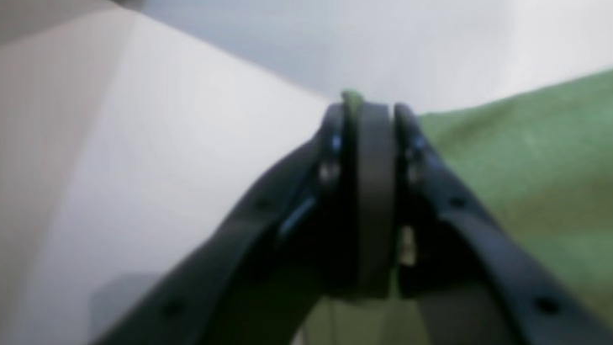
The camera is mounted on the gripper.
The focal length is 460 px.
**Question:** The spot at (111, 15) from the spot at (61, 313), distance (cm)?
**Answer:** Straight line: 14.0 cm.

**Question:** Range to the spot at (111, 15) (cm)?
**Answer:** Roughly 22.9 cm from the viewpoint.

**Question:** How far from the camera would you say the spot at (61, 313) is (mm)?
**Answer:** 225 mm from the camera.

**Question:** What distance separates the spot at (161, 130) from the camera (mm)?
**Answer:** That's 222 mm.

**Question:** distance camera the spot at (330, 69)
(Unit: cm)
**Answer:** Its depth is about 21.1 cm.

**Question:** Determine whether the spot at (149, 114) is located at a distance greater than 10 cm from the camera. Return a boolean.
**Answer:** true

